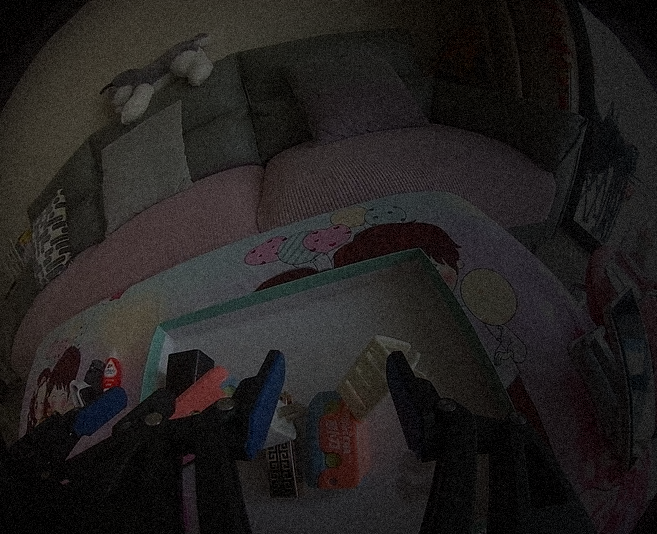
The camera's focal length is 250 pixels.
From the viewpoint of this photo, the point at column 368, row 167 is 469 millimeters away.
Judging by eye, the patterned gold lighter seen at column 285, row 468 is 135 millimeters from the camera.
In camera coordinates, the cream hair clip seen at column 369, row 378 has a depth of 147 millimeters.
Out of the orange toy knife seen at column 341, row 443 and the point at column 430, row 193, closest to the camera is the orange toy knife seen at column 341, row 443.
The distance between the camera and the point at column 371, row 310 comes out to 227 millimeters.
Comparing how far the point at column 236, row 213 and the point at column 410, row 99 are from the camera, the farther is the point at column 410, row 99.
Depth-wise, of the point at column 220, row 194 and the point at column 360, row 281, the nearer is the point at column 360, row 281.
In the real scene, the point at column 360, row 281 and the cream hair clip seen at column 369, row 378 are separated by 113 millimeters, point to point.
